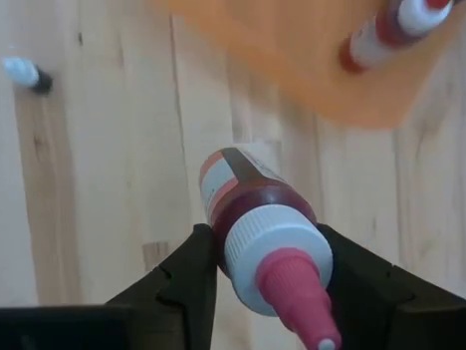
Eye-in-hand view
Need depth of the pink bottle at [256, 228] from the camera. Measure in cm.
Its depth is about 8.5cm.
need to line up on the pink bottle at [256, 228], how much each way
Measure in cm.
Approximately 0.4cm left and 1.4cm up.
